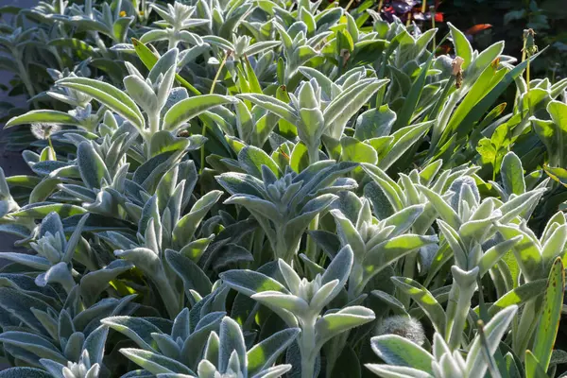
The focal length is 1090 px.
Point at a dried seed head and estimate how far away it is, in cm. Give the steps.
Location: (403, 328)
Opposite edges: (380, 324), (424, 334)
Size in the image = √((424 - 380)² + (334 - 324)²) = 45 px
Physical size ≈ 4.5 cm
Depth = focal length · physical size / size in the image = 1090 · 4.5 / 45 = 109.0 cm
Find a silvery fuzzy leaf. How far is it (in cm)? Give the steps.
Location: (192, 109)
Opposite edges: (163, 121), (232, 97)
Size in the image = √((232 - 163)² + (121 - 97)²) = 73 px
Physical size ≈ 8.0 cm
Depth = focal length · physical size / size in the image = 1090 · 8.0 / 73 = 119.5 cm
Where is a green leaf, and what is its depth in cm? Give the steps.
Location: (550, 315)
Opposite edges: (543, 369), (560, 258)
Size in the image = √((560 - 543)² + (369 - 258)²) = 112 px
Physical size ≈ 10.0 cm
Depth = focal length · physical size / size in the image = 1090 · 10.0 / 112 = 97.3 cm
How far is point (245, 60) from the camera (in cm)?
153.1
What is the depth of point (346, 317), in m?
0.955
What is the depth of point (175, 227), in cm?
113.1
